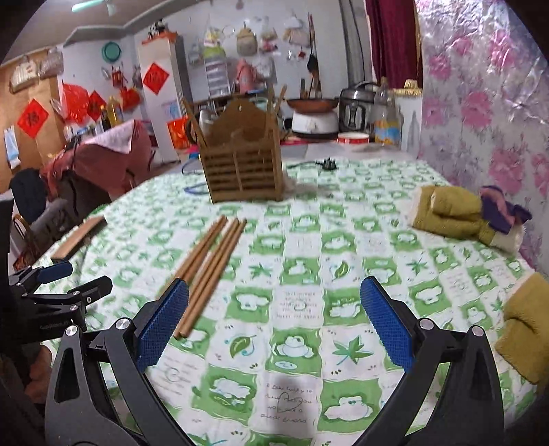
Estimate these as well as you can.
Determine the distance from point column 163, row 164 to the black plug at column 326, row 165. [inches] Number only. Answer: 108.4
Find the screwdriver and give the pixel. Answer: not in the image
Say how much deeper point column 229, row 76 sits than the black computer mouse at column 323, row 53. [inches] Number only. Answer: no black computer mouse in this image
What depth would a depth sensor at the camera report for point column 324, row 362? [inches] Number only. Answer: 5.2
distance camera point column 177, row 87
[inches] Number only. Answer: 77.2
